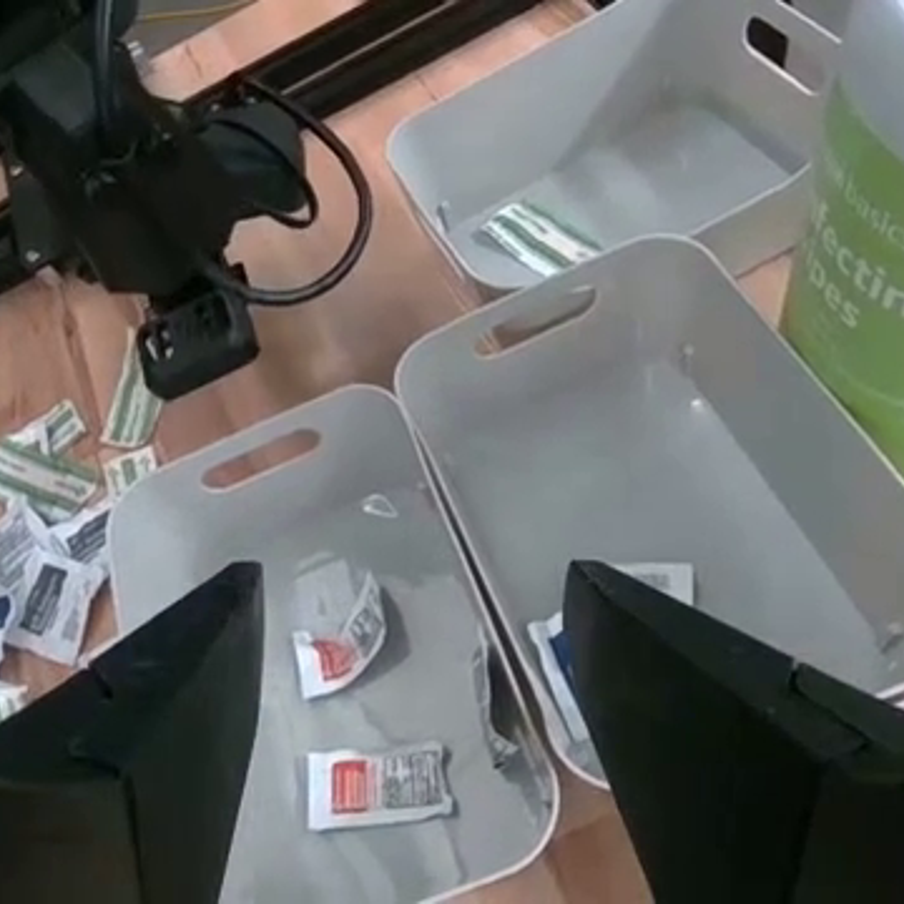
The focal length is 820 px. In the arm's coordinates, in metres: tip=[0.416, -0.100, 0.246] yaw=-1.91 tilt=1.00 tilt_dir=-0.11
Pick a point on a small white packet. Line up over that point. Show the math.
Small white packet: pixel (370, 789)
Where the gripper would land: (599, 855)
Offset right in the picture ≈ -0.087 m
Offset up in the picture ≈ 0.029 m
Picture right, in the arm's axes = (cos(yaw), sin(yaw)) = (cos(-1.91), sin(-1.91)) = (-0.333, -0.943)
Picture up, in the arm's axes = (-sin(yaw), cos(yaw)) = (0.943, -0.333)
Move = offset right × picture right + offset up × picture up = -0.087 × (-0.333, -0.943) + 0.029 × (0.943, -0.333) = (0.056, 0.072) m
New position = tip + move = (0.416, -0.100) + (0.056, 0.072) = (0.472, -0.028) m
Distance to move = √(0.056² + 0.072²) = 0.091 m
Lined up before the move (within 0.02 m)? 0.091 ≥ 0.02, so no
